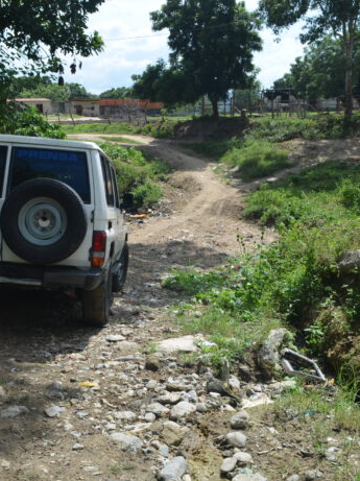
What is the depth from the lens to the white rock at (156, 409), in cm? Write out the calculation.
Edges: (147, 404), (167, 413)
Physical span parallel to the image plane: about 18.4 cm
Span in pixels = sqrt((167 - 147)^2 + (413 - 404)^2) = 22 px
Focal length: about 560 px
Distance = focal length * physical span / span in pixels = 560 * 18.4 / 22 = 468.4 cm
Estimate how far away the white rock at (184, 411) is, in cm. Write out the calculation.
Edges: (170, 418), (193, 403)
Physical span parallel to the image plane: about 22.7 cm
Span in pixels = sqrt((193 - 170)^2 + (418 - 403)^2) = 27 px
Distance = focal length * physical span / span in pixels = 560 * 22.7 / 27 = 470.8 cm
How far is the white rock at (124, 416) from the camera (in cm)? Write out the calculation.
Edges: (113, 415), (136, 416)
Physical span parallel to the image plane: about 19.4 cm
Span in pixels = sqrt((136 - 113)^2 + (416 - 415)^2) = 23 px
Distance = focal length * physical span / span in pixels = 560 * 19.4 / 23 = 472.3 cm
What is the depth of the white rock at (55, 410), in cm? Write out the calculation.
Edges: (44, 410), (64, 410)
Physical span parallel to the image plane: about 16.3 cm
Span in pixels = 64 - 44 = 20 px
Distance = focal length * physical span / span in pixels = 560 * 16.3 / 20 = 456.4 cm
